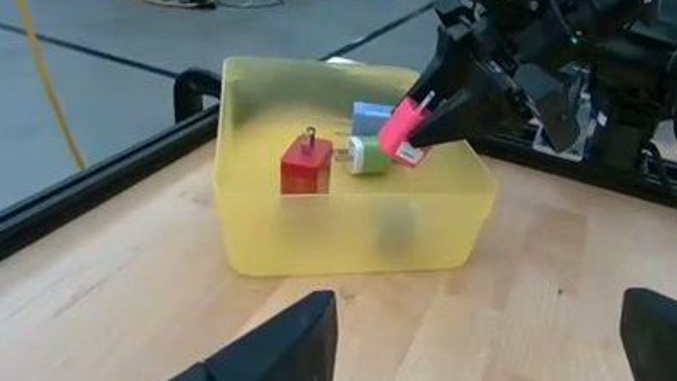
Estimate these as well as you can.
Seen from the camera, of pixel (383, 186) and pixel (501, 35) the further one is pixel (383, 186).
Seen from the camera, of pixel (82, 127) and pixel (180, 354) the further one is pixel (82, 127).
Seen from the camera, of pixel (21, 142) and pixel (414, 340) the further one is pixel (21, 142).
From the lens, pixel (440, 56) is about 16.5 inches away.
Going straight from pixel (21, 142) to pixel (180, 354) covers 86.4 inches.
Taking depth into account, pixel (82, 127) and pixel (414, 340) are 91.6 inches apart.
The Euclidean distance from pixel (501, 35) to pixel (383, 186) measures 6.6 inches.
